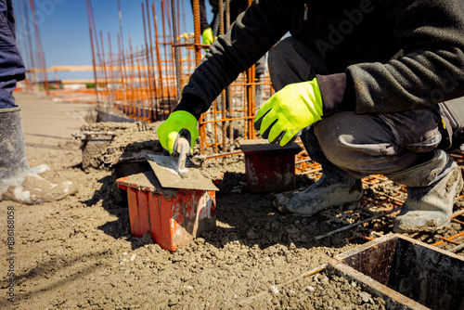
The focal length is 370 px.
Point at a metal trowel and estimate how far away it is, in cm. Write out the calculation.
Location: (179, 170)
Endpoints: (147, 154), (218, 189)
Span in the image = sqrt((218 - 147)**2 + (189 - 154)**2) = 79 px
Physical span ~ 22.3 cm
Depth = focal length * physical span / span in the image = 370 * 22.3 / 79 = 104.4 cm
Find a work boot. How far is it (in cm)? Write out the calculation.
Location: (323, 187)
Endpoints: (284, 213), (343, 170)
Span in the image = sqrt((343 - 284)**2 + (213 - 170)**2) = 73 px
Physical span ~ 23.3 cm
Depth = focal length * physical span / span in the image = 370 * 23.3 / 73 = 118.1 cm
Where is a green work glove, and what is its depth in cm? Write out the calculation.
Location: (290, 112)
Endpoints: (261, 135), (318, 88)
Span in the image = sqrt((318 - 261)**2 + (135 - 88)**2) = 74 px
Physical span ~ 18.0 cm
Depth = focal length * physical span / span in the image = 370 * 18.0 / 74 = 90.0 cm
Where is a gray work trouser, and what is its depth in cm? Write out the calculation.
Location: (352, 128)
Endpoints: (268, 59), (413, 161)
Span in the image = sqrt((413 - 268)**2 + (161 - 59)**2) = 177 px
Physical span ~ 45.3 cm
Depth = focal length * physical span / span in the image = 370 * 45.3 / 177 = 94.7 cm
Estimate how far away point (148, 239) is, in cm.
100.9
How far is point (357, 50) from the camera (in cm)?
99.8
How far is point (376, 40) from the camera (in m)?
0.970
